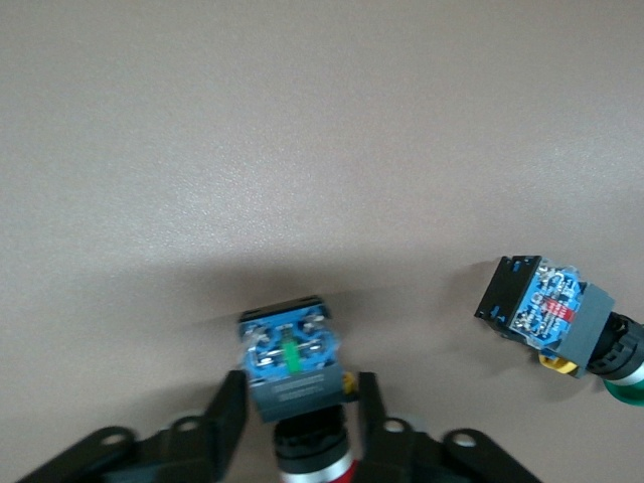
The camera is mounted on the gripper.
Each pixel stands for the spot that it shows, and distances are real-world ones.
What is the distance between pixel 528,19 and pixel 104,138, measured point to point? 201 millimetres.
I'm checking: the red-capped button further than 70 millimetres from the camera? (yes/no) Yes.
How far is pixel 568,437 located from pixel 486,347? 62 millimetres.
